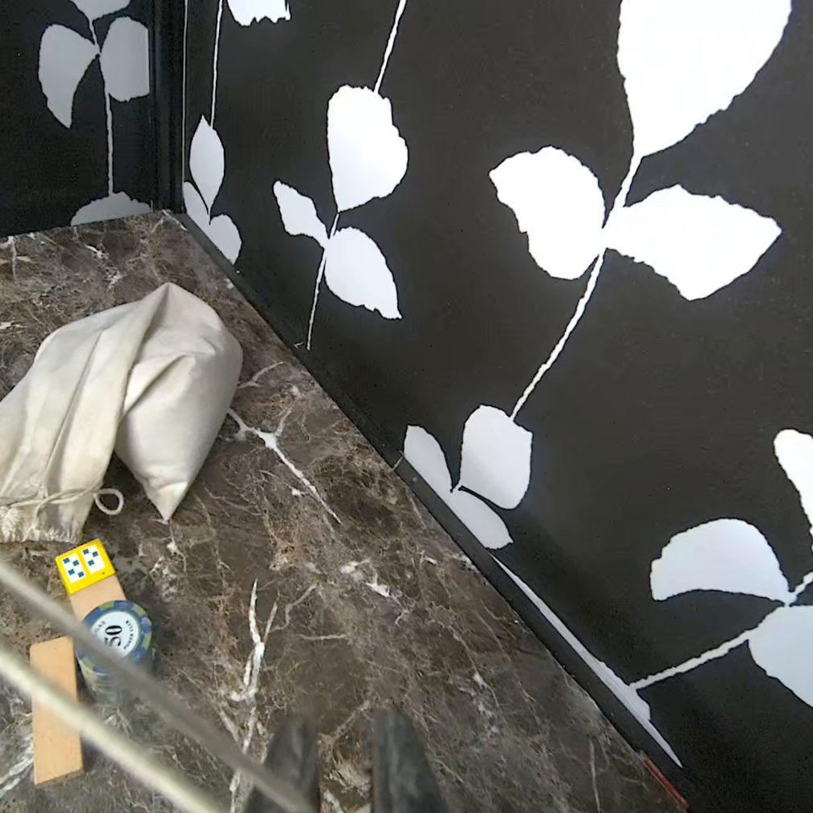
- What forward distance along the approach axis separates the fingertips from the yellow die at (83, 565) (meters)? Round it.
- 0.22 meters
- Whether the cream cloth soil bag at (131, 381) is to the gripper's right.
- nope
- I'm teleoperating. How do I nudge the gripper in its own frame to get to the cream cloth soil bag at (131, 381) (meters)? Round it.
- 0.15 meters to the left / 0.06 meters down / 0.29 meters forward
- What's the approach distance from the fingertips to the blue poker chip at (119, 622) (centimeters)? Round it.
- 17 centimeters
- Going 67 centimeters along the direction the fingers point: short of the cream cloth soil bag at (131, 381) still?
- nope
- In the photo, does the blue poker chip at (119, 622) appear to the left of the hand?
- yep
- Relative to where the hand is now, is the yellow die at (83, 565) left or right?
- left
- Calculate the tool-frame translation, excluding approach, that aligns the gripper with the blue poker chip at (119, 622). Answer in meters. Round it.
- 0.13 meters to the left / 0.14 meters down
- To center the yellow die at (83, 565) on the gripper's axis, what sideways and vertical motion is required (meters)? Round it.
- 0.17 meters to the left / 0.15 meters down
